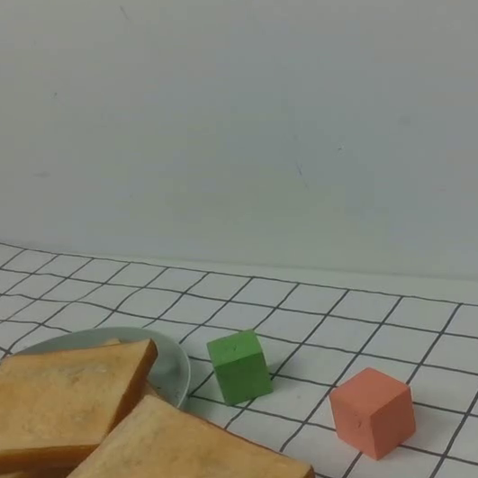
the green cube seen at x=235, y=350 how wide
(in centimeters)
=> 4 centimeters
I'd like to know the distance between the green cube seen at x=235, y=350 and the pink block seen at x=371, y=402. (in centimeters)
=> 11 centimeters
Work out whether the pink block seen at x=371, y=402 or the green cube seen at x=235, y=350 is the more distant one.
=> The green cube
